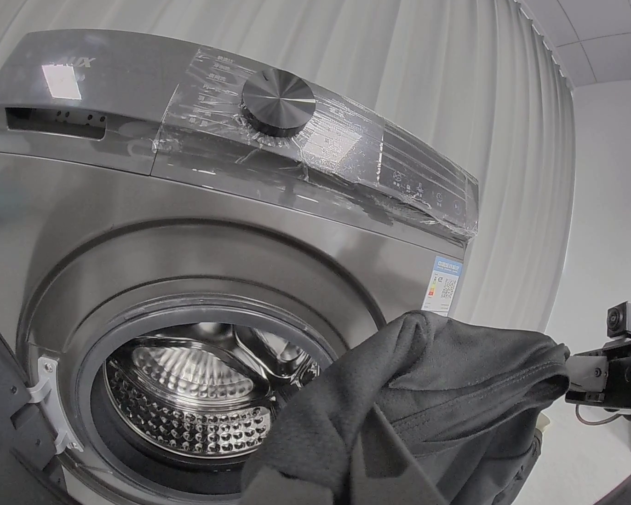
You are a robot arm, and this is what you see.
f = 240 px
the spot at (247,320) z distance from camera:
21 centimeters
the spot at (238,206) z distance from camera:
19 centimeters
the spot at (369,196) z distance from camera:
22 centimeters
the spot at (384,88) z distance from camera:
64 centimeters
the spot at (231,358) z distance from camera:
51 centimeters
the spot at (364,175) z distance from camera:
21 centimeters
